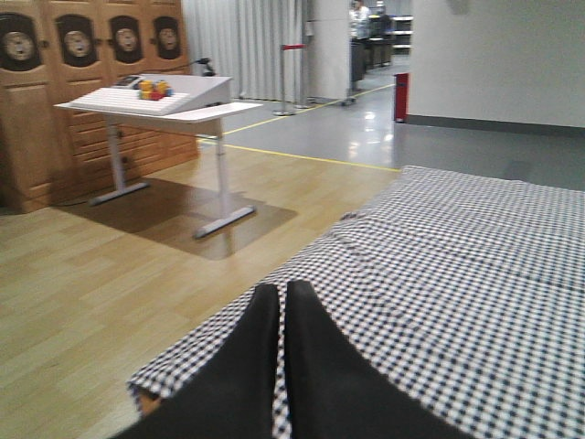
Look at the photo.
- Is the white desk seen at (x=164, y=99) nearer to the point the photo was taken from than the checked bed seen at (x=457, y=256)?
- No.
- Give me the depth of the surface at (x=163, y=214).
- It's about 2.82 meters away.
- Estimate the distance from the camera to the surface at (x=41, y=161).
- Its depth is about 2.92 meters.
